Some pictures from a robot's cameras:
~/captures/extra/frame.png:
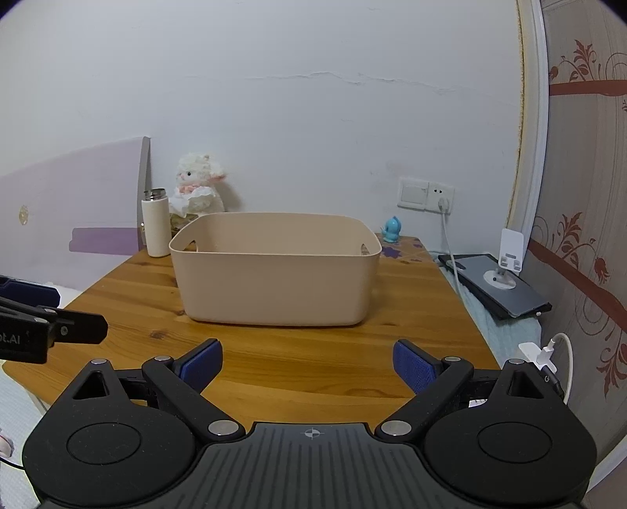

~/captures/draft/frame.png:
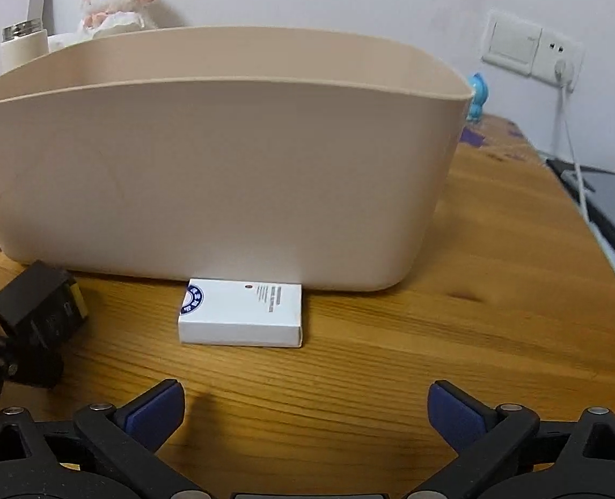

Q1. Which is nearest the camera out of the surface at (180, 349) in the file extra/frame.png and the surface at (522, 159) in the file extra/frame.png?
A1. the surface at (180, 349) in the file extra/frame.png

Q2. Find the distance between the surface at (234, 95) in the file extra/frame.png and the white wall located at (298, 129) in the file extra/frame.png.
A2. 21.3 cm

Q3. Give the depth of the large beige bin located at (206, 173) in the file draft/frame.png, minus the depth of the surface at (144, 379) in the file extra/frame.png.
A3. 8.0 cm

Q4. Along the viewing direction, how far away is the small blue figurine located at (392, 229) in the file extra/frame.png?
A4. 74.6 cm

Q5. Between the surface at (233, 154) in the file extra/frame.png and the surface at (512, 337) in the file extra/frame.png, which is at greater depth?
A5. the surface at (233, 154) in the file extra/frame.png

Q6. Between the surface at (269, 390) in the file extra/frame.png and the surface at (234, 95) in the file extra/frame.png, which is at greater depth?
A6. the surface at (234, 95) in the file extra/frame.png

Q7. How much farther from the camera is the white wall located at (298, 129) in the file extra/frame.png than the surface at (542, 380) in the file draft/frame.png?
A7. 55.0 cm

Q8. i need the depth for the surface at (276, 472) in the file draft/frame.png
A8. 13.6 cm

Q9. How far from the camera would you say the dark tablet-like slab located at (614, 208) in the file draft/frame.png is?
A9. 44.5 cm

